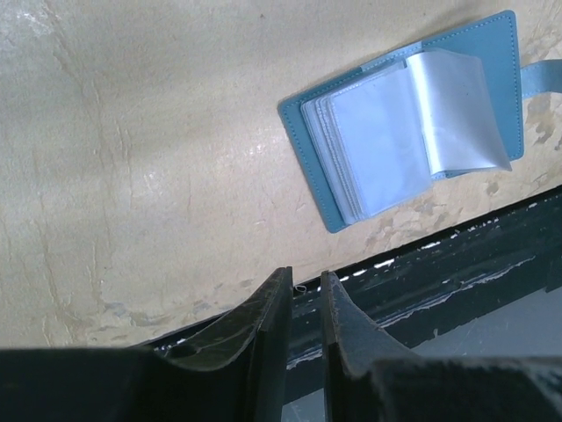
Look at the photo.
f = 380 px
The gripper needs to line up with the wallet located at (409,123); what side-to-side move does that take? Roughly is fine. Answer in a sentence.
That's 63 mm right.
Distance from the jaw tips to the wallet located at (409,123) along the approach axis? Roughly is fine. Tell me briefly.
Close to 128 mm.
